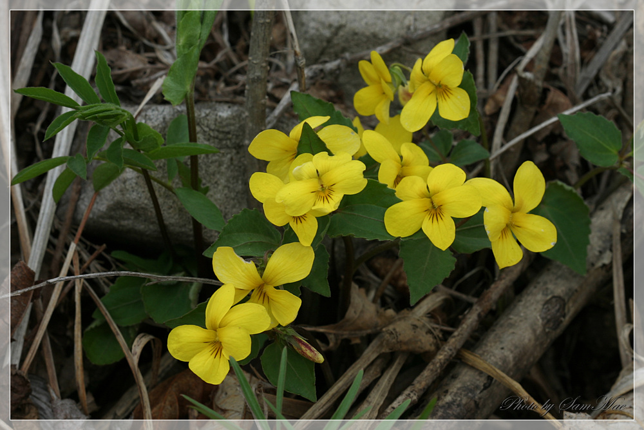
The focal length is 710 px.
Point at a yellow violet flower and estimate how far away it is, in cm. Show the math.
Pixel: (289, 144)
Opposite edges: (250, 154), (356, 133)
Size in pixels = √((356 - 250)² + (154 - 133)²) = 108 px
Physical size ≈ 2.4 cm
Depth = focal length × physical size / size in pixels = 710 × 2.4 / 108 = 15.8 cm
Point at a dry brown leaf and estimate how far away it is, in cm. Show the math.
Pixel: (357, 319)
Opposite edges: (310, 331), (391, 309)
Size in pixels = √((391 - 310)² + (331 - 309)²) = 84 px
Physical size ≈ 2.2 cm
Depth = focal length × physical size / size in pixels = 710 × 2.2 / 84 = 18.6 cm
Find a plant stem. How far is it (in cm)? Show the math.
Pixel: (195, 182)
Opposite edges: (193, 79), (201, 274)
Size in pixels = √((201 - 193)² + (274 - 79)²) = 195 px
Physical size ≈ 4.9 cm
Depth = focal length × physical size / size in pixels = 710 × 4.9 / 195 = 17.8 cm
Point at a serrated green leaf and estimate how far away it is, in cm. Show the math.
Pixel: (567, 225)
Opposite edges: (556, 180), (577, 273)
Size in pixels = √((577 - 556)² + (273 - 180)²) = 95 px
Physical size ≈ 2.5 cm
Depth = focal length × physical size / size in pixels = 710 × 2.5 / 95 = 18.7 cm
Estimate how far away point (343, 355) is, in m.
0.193
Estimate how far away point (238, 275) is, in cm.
14.7
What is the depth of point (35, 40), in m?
0.221
